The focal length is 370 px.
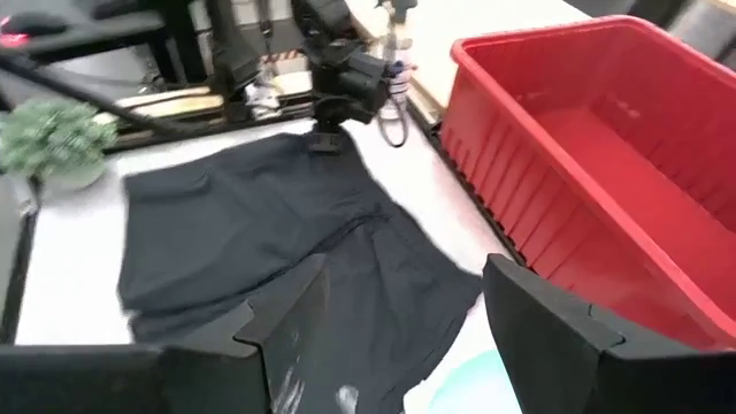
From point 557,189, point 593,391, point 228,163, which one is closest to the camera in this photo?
point 593,391

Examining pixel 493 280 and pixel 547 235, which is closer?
pixel 493 280

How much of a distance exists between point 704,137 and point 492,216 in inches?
15.77

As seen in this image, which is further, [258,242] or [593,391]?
[258,242]

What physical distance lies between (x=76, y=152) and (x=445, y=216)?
60.6 centimetres

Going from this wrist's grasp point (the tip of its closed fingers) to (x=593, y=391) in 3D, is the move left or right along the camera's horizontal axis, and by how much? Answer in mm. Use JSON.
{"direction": "right", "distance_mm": 26}

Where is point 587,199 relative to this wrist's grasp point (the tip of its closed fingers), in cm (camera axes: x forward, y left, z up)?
(32.2, -24.0, 2.9)

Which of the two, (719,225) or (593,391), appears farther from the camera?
(719,225)

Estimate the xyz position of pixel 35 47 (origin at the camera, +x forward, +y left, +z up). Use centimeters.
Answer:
(79.7, 72.4, 34.6)

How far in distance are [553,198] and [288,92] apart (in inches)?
23.74

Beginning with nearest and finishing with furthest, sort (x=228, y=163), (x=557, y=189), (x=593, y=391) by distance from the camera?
(x=593, y=391) < (x=557, y=189) < (x=228, y=163)

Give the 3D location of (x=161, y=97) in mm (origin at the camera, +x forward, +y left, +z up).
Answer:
(782, 442, 235)

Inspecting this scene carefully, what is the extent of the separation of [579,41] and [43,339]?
0.969 meters

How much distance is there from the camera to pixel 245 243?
1.929 ft

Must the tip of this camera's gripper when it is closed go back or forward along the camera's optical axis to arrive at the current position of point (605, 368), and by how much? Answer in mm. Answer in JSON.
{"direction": "back", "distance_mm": 52}

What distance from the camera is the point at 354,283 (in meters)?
0.566

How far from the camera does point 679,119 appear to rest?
0.683 metres

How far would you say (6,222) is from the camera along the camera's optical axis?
22.96 inches

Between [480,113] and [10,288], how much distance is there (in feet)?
2.395

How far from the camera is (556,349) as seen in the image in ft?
0.231

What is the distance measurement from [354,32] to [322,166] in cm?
24.9

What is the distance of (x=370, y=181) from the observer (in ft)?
2.311

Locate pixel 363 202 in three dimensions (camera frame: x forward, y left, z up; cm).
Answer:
(66.4, 1.3, 1.0)

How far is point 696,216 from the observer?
26.16 inches

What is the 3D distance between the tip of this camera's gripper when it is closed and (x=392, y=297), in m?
0.457

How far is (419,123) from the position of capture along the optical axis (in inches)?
32.72

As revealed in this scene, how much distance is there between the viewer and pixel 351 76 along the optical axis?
0.566 metres
